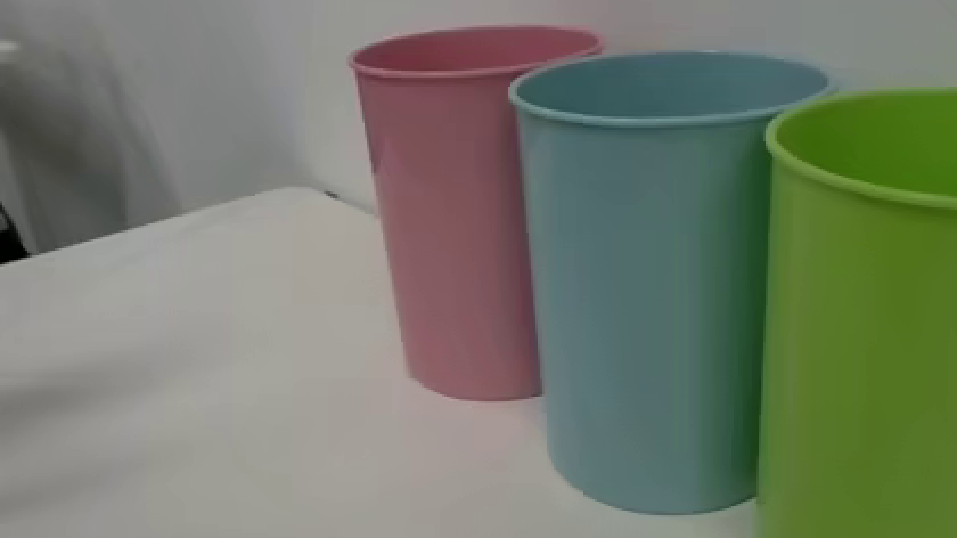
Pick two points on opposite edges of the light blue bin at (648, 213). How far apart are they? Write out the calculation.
Physical span ≈ 26.6 cm
Edges: (669, 53), (669, 511)
Span in pixels = 511 - 53 = 458 px
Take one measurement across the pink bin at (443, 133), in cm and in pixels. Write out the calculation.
Physical span ≈ 26.7 cm
Edges: (476, 28), (476, 397)
Span in pixels = 397 - 28 = 369 px
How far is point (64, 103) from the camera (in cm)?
194.0
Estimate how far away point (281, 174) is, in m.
1.147
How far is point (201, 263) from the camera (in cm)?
87.6
